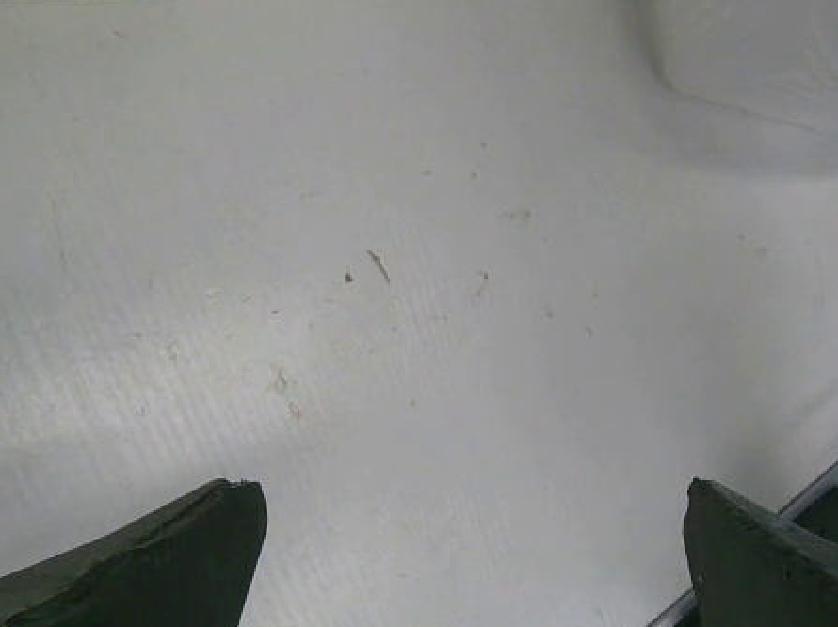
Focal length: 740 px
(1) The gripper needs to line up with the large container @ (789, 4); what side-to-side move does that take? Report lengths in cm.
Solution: Right: 15.4 cm
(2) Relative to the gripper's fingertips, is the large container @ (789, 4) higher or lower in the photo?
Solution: Higher
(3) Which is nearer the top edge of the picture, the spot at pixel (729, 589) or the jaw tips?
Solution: The jaw tips
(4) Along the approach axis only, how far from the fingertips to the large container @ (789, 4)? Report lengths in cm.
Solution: Roughly 29.9 cm
